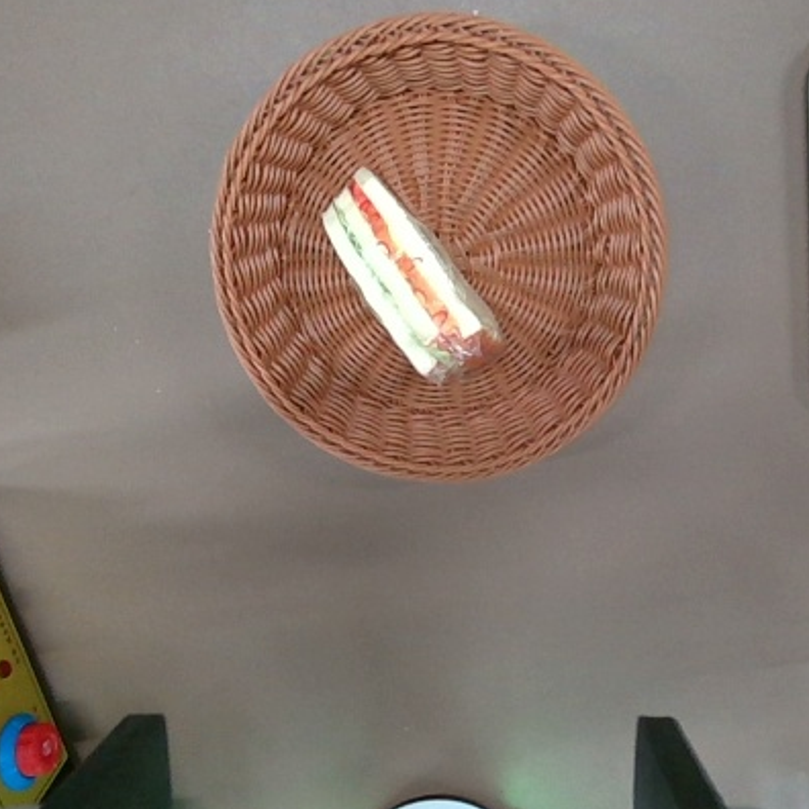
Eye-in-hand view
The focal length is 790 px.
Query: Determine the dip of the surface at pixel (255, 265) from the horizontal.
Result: 62 deg
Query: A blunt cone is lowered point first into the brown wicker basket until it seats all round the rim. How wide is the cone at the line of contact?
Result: 27.5 cm
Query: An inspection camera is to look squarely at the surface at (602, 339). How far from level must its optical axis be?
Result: 31 deg
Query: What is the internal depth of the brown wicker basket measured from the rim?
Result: 4.6 cm
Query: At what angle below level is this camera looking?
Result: 74 deg
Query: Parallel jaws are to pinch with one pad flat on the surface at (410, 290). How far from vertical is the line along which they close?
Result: 42 deg
